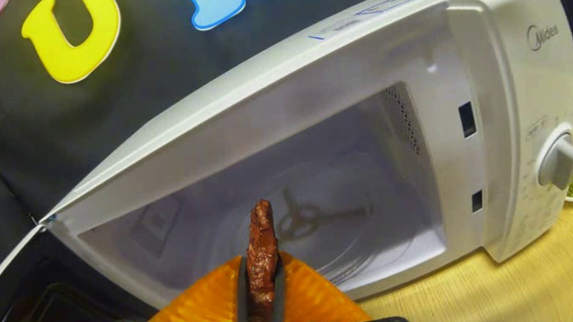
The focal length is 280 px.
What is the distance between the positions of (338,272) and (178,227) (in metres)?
0.19

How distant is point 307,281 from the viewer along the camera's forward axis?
0.377ft

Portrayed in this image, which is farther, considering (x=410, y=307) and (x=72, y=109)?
(x=72, y=109)

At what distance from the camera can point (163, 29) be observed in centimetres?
45.7

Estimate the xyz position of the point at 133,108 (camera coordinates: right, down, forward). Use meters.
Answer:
(-0.327, -0.126, 0.527)

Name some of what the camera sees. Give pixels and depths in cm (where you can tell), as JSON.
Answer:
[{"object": "control knob", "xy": [558, 161]}, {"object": "wooden table", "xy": [525, 314]}, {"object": "white microwave", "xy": [499, 83]}, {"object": "orange ribbed plate", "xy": [218, 302], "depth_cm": 9.6}]

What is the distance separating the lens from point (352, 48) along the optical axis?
95 millimetres

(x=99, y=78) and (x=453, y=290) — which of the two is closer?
(x=453, y=290)

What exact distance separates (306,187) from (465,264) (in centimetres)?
22.7

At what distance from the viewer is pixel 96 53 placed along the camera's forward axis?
458 mm

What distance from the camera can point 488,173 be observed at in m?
0.14

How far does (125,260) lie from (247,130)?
0.20 metres

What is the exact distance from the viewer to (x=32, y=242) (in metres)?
0.13

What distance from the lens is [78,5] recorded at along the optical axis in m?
0.40

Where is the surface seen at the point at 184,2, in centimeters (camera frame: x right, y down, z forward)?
(-19.1, -35.3, 43.4)

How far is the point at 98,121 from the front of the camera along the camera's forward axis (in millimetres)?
527

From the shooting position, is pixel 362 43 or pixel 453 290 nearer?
pixel 362 43

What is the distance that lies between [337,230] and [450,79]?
0.22 m
